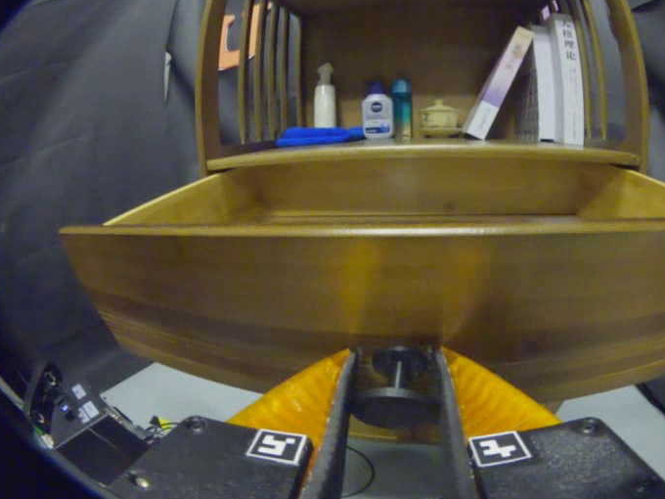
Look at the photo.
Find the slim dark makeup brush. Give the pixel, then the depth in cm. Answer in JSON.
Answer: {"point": null, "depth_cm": null}
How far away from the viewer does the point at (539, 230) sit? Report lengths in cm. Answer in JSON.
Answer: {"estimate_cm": 11.4}
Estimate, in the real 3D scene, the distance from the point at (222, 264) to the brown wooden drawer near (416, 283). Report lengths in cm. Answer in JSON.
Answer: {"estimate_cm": 9.9}
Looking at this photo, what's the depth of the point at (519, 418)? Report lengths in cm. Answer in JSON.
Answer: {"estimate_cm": 7.2}
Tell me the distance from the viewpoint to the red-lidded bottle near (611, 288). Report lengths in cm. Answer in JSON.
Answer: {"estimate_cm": null}
